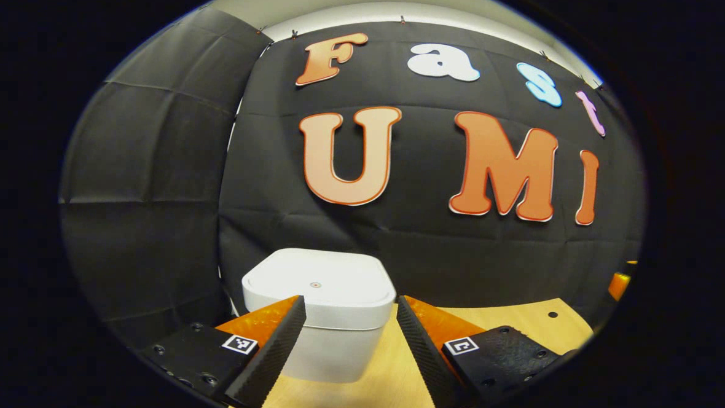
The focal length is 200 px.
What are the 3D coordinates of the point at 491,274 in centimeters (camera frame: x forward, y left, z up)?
(51.5, -43.5, -26.4)

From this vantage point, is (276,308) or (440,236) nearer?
(276,308)

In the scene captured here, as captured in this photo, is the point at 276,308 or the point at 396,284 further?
the point at 396,284

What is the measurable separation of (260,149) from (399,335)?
0.868 meters

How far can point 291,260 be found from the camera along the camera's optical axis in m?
0.335

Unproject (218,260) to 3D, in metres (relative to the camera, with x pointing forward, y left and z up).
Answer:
(0.610, 0.580, -0.258)

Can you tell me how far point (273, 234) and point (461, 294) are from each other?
0.725m

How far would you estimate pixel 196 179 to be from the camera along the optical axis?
50.7cm

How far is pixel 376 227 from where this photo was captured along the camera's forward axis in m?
0.586

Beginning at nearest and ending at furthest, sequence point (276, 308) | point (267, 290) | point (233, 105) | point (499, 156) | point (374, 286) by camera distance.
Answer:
point (276, 308) < point (267, 290) < point (374, 286) < point (499, 156) < point (233, 105)

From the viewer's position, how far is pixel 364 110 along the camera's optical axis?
54.0cm

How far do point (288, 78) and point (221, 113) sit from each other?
32.4 cm

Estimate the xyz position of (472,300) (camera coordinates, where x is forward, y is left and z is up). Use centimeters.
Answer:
(55.6, -40.8, -39.6)

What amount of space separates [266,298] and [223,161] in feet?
2.225

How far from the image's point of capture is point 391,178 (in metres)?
0.549

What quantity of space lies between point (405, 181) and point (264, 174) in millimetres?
489

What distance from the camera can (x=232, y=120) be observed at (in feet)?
2.020

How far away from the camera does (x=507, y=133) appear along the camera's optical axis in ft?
1.393

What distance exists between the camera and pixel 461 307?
1.907 feet

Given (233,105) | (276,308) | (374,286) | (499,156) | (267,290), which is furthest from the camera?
(233,105)

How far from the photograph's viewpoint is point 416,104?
510 mm

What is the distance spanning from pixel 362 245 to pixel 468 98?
0.636 meters

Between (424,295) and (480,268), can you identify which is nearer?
(480,268)
